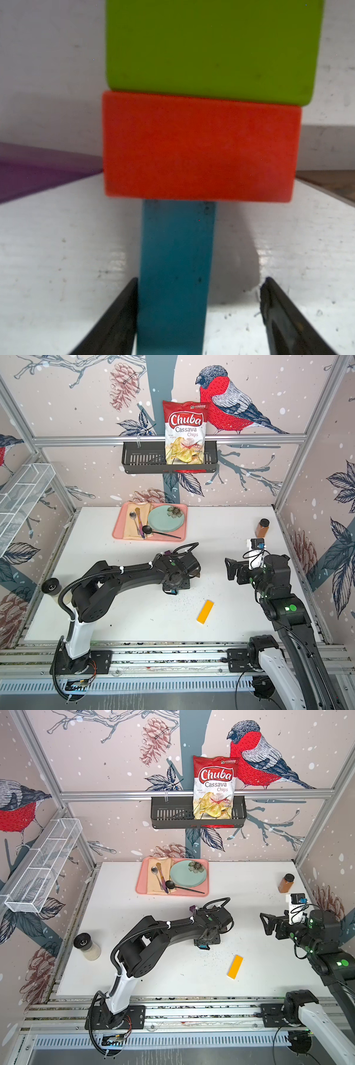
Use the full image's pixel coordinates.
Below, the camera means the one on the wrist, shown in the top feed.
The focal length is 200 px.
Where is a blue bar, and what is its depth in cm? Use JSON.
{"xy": [175, 260], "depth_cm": 8.0}
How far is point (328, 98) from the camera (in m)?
0.089
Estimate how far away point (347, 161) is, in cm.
9.5
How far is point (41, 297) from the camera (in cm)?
9.4
